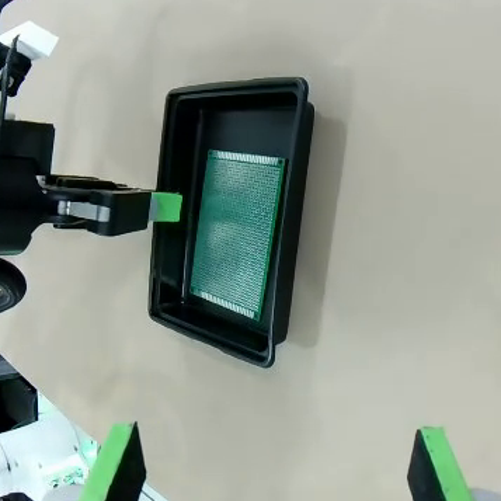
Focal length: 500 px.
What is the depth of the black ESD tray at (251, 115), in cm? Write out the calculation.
Real size ≈ 18.9 cm
Edge pixels: (214, 346), (242, 82)
Size in pixels = √((242 − 214)² + (346 − 82)²) = 265 px
Distance = focal length × real size / size in pixels = 500 × 18.9 / 265 = 35.7 cm
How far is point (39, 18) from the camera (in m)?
0.595
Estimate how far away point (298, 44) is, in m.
0.327
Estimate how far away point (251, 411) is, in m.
0.388
